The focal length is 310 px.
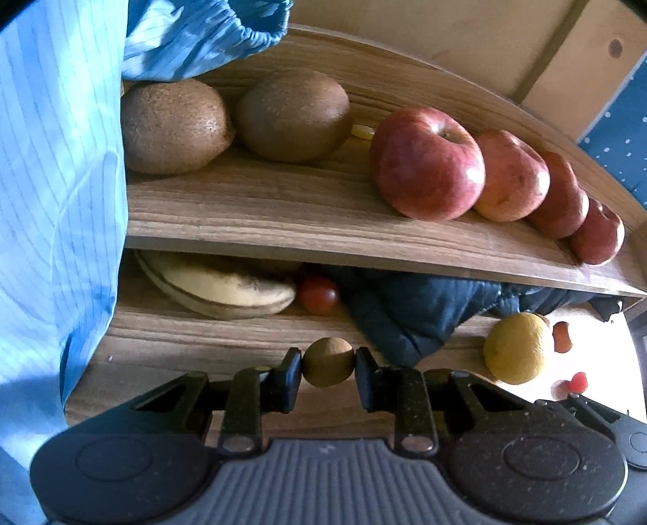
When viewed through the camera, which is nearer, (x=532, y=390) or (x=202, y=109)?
(x=202, y=109)

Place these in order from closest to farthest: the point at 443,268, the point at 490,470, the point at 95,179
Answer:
the point at 490,470 < the point at 95,179 < the point at 443,268

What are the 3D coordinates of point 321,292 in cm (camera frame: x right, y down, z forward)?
(-0.2, 1.8, 18.7)

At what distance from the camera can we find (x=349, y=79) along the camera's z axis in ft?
0.533

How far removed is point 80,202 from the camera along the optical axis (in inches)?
3.39

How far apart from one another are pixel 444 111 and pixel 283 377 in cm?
19.6

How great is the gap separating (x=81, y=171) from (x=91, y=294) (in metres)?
0.071

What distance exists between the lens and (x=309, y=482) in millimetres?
43

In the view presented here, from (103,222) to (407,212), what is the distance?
147 mm

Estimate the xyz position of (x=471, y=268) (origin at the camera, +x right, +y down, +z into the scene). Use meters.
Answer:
(0.088, 0.003, 0.165)

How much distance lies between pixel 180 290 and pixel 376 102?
167 millimetres

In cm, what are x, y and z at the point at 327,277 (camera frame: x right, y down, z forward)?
(0.3, 0.9, 19.5)

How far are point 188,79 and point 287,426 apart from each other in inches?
7.61

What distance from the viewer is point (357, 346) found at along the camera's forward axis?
0.191m

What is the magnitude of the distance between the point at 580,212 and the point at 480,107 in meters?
0.116

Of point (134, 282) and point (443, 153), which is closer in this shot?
point (443, 153)

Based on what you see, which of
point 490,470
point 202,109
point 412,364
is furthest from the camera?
point 412,364

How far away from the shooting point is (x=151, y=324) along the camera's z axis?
0.161 metres

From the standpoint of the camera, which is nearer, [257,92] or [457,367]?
[257,92]

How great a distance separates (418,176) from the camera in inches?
5.13

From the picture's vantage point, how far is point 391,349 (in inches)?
7.42

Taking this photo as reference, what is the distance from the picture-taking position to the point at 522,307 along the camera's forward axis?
0.773 feet

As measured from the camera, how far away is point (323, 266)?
0.192 metres
